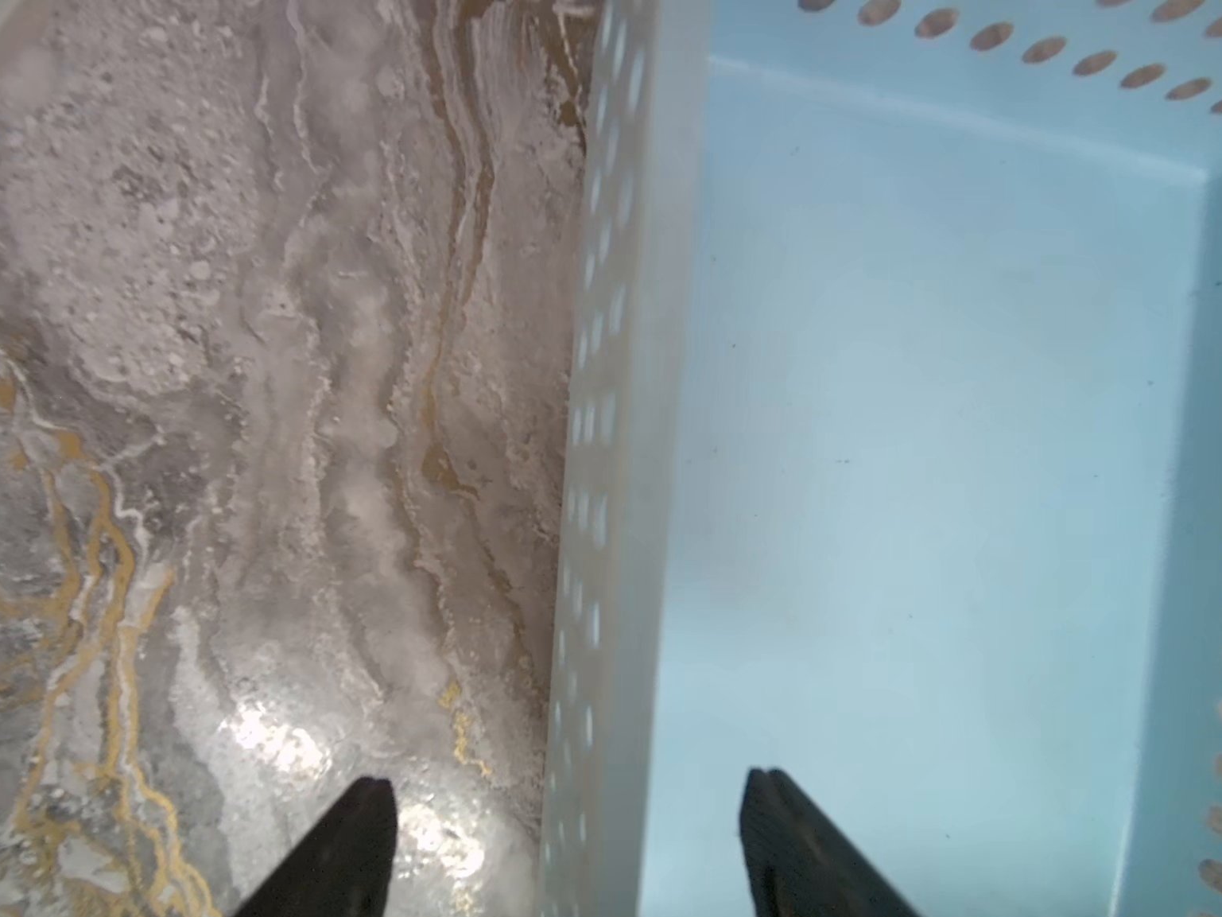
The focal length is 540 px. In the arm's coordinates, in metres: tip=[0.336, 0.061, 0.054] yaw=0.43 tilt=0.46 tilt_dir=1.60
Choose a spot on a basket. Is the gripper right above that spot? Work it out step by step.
Basket: pixel (956, 534)
Where the gripper would land: (539, 692)
Gap right in the picture ≈ 0.121 m
Gap up in the picture ≈ 0.034 m
Picture right, in the arm's axes = (cos(yaw), sin(yaw)) = (cos(0.43), sin(0.43)) = (0.909, 0.417)
Picture up, in the arm's axes = (-sin(yaw), cos(yaw)) = (-0.417, 0.909)
Move = gap right · picture right + gap up · picture up = 0.121 · (0.909, 0.417) + 0.034 · (-0.417, 0.909) = (0.096, 0.081) m
Target = tip + move = (0.336, 0.061) + (0.096, 0.081) = (0.432, 0.142) m
Distance to move = √(0.096² + 0.081²) = 0.126 m
Lined up (within 0.02 m)? 0.126 ≥ 0.02, so no
